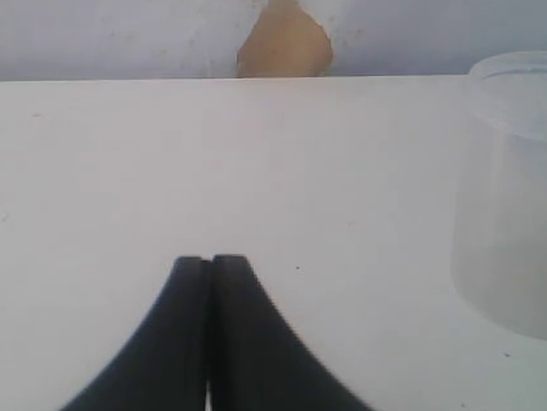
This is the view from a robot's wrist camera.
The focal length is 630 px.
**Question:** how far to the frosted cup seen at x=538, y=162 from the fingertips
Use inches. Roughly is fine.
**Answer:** around 10 inches

